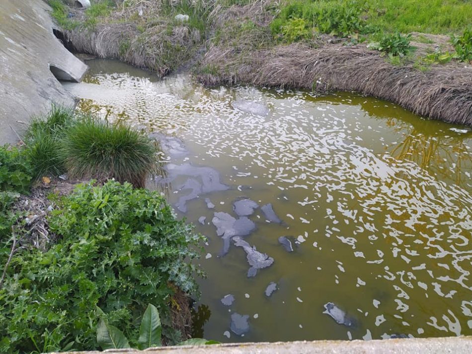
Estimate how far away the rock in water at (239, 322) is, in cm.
276.8
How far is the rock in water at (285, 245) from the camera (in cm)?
356.8
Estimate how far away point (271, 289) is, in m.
3.076
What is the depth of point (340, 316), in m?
2.838
